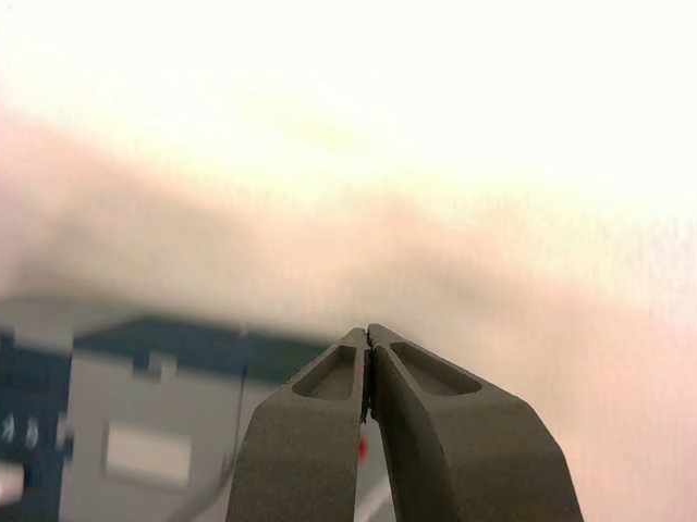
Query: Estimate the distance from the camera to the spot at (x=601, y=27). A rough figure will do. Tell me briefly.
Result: Looks like 29 cm.
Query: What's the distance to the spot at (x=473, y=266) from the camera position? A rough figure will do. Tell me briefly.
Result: It's roughly 30 cm from the lens.
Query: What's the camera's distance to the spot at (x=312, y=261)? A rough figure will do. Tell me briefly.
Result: I'd say 32 cm.
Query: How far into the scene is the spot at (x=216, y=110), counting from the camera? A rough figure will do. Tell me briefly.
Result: The camera is 32 cm from the spot at (x=216, y=110).
